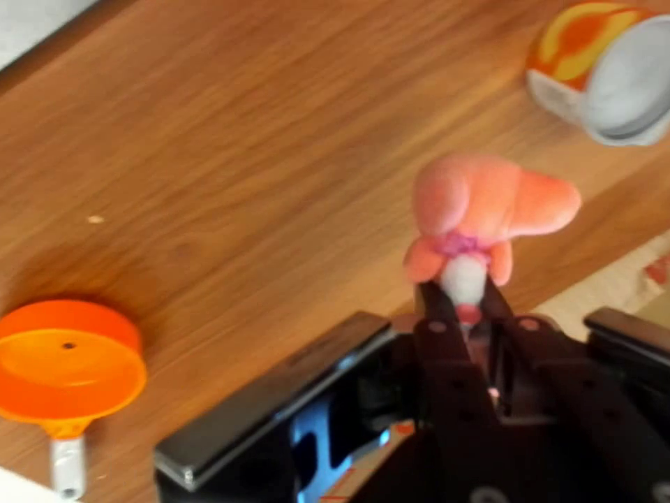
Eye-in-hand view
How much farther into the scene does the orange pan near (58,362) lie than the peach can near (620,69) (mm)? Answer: The depth of the orange pan near (58,362) exceeds that of the peach can near (620,69) by 78mm.
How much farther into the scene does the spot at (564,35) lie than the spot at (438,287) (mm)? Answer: The depth of the spot at (564,35) exceeds that of the spot at (438,287) by 113mm.
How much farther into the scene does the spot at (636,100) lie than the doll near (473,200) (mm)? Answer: The depth of the spot at (636,100) exceeds that of the doll near (473,200) by 115mm.
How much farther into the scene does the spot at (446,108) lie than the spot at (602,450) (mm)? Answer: The depth of the spot at (446,108) exceeds that of the spot at (602,450) by 218mm.
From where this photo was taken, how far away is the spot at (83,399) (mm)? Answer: From the viewpoint of this photo, the spot at (83,399) is 337mm away.
